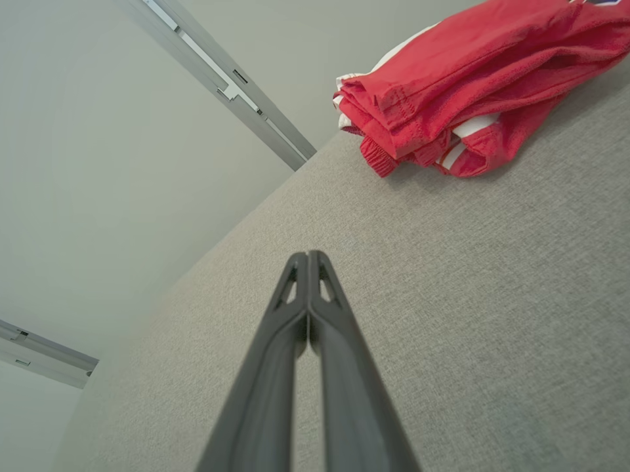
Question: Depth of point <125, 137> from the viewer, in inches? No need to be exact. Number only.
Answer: 27

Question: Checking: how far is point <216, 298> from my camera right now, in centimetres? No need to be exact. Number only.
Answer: 39

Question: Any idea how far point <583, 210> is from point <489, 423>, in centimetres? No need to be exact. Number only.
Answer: 12

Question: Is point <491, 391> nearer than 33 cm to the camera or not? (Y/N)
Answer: Y.

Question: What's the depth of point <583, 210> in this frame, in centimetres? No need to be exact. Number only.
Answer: 17

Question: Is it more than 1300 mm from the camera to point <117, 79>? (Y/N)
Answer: N.

